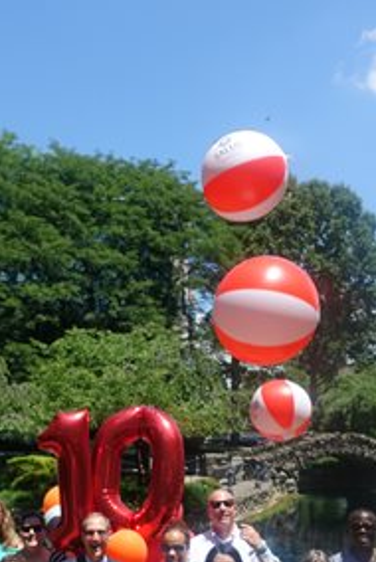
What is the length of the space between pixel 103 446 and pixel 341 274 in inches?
1624

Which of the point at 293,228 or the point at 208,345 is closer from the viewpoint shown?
the point at 208,345

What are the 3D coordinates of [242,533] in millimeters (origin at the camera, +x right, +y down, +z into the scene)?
(382, 1736, 6463)

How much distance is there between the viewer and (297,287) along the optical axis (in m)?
7.45

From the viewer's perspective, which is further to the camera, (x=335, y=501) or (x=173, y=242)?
(x=335, y=501)

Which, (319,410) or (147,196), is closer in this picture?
(147,196)

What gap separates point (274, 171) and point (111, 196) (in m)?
28.9

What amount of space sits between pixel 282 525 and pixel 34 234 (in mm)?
13706

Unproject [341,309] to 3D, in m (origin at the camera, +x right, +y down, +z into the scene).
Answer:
(7.73, 1.52, 49.23)

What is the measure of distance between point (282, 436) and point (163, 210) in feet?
90.5

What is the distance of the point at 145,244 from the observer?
35300mm

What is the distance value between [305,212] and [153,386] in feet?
79.9

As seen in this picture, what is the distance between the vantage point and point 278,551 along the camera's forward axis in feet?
85.4

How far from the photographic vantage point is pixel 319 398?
4773cm

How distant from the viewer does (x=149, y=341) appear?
29624 millimetres

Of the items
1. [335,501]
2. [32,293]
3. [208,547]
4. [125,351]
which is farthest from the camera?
[335,501]

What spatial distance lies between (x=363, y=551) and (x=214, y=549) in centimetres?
94

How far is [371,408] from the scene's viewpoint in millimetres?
45086

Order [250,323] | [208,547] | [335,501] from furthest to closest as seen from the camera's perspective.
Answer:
[335,501] → [250,323] → [208,547]

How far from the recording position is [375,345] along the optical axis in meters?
50.5

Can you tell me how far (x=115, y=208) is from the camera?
35432 millimetres

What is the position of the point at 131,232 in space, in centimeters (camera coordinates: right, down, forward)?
(-206, -173, 3490)

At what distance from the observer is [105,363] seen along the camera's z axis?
2698 cm
